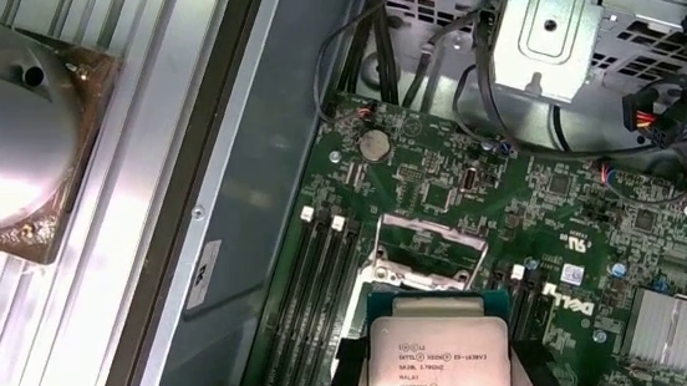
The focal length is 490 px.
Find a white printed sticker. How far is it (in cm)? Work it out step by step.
Position in the image: (200, 293)
Edge pixels: (193, 307), (214, 241)
Size in the image = √((214 - 193)² + (307 - 241)²) = 69 px
Actual size ≈ 3.0 cm
Distance from the camera = focal length · actual size / size in the image = 490 · 3.0 / 69 = 21.3 cm
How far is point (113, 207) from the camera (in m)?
0.35
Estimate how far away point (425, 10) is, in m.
0.32
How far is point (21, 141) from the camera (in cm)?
31.1
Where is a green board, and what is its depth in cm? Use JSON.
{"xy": [545, 216], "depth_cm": 31.8}
